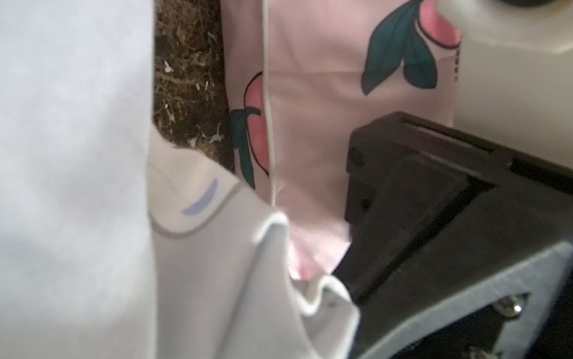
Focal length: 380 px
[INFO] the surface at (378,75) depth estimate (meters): 0.18
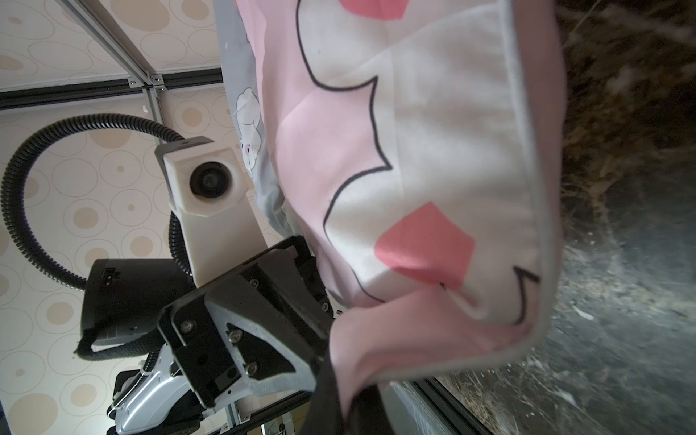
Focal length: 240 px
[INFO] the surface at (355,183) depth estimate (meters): 0.09
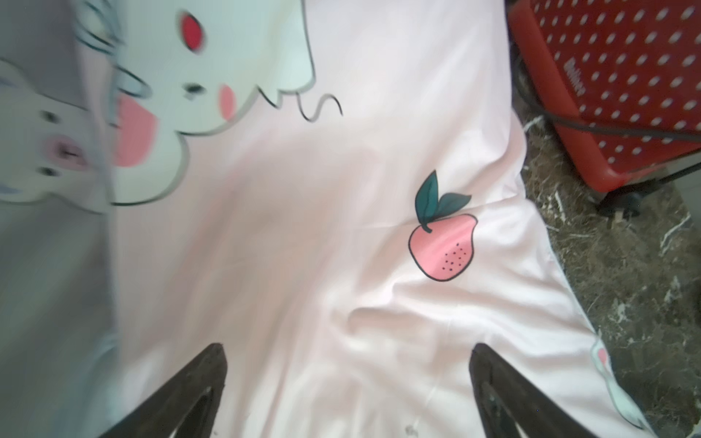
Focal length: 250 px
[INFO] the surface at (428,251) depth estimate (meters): 0.20
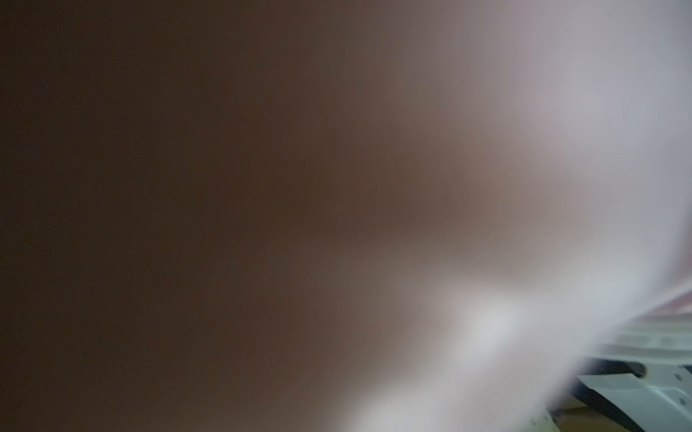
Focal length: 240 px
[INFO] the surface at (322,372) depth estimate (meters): 0.06
